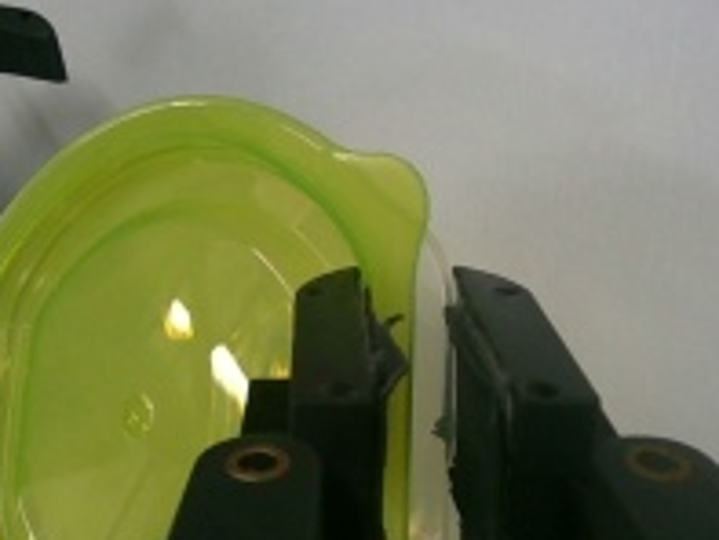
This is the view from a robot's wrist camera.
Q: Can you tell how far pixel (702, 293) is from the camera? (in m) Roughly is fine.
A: 0.15
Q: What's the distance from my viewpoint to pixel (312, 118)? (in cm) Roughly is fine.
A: 22
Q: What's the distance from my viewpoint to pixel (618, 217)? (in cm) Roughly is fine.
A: 16
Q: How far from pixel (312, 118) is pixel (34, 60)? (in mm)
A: 95
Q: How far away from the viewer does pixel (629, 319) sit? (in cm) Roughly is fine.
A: 15
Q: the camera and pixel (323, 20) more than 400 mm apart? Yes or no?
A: no
